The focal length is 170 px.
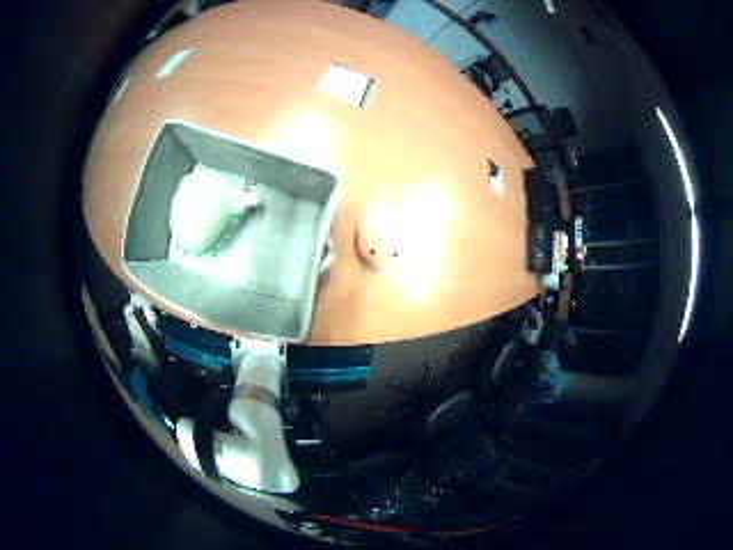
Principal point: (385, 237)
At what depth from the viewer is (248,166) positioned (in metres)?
0.225

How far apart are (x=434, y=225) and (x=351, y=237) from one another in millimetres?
265

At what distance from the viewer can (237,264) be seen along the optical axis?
267mm

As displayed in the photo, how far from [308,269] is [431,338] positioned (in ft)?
5.274

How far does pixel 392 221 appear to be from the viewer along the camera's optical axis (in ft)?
1.110

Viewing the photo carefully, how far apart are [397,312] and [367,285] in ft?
0.401

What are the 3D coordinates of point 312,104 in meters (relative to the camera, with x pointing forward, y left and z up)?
(0.359, 0.198, 0.343)

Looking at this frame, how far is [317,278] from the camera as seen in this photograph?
1.147ft

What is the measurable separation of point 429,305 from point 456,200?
14.81 inches

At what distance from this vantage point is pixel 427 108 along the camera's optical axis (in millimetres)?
562

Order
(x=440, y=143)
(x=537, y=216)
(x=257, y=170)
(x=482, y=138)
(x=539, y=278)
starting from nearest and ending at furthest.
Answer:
(x=257, y=170)
(x=440, y=143)
(x=482, y=138)
(x=537, y=216)
(x=539, y=278)

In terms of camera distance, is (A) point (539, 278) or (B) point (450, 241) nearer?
(B) point (450, 241)

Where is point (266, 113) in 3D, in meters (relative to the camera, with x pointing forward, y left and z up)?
(0.302, 0.295, 0.295)

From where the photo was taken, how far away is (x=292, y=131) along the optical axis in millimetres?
335

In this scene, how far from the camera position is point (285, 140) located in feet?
1.074

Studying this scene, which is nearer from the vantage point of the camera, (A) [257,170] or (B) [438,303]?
(A) [257,170]

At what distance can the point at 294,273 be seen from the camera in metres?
0.324

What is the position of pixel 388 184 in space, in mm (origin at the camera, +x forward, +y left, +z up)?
(452, -2, 134)

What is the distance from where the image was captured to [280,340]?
0.170 metres

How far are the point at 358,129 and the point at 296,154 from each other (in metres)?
0.183

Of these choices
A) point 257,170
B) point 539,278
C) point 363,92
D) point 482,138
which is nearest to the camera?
point 257,170

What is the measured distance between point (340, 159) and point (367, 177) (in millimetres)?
83

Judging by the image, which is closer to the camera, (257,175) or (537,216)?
(257,175)
